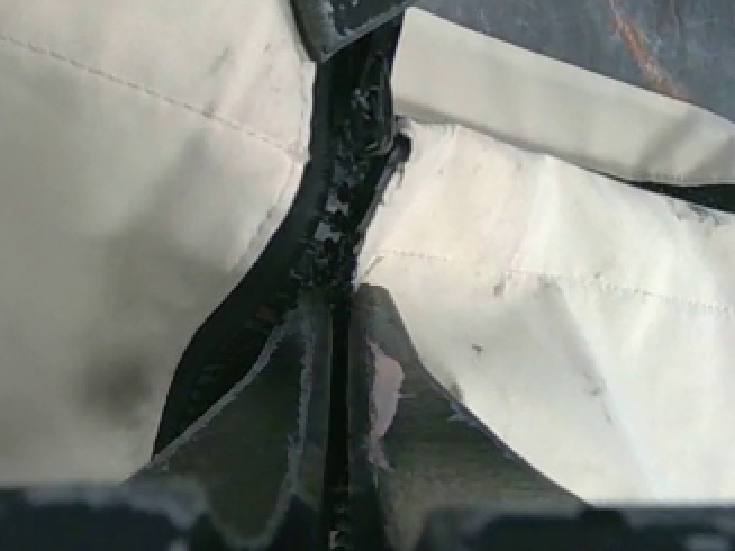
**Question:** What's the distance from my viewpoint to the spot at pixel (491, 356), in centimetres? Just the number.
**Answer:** 19.6

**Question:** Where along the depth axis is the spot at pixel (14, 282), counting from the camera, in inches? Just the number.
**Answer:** 4.6

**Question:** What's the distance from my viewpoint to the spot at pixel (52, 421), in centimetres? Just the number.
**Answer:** 12.7

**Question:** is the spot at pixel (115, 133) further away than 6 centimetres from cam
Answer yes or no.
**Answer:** Yes.

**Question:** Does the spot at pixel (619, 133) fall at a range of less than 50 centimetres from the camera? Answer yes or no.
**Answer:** Yes.

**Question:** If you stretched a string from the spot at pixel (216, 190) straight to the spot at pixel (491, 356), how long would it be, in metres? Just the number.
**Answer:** 0.097

